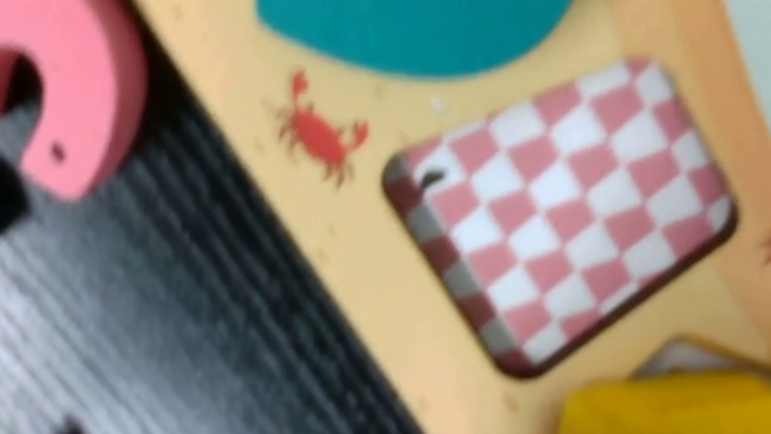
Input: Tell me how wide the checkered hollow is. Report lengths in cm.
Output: 3.4 cm.
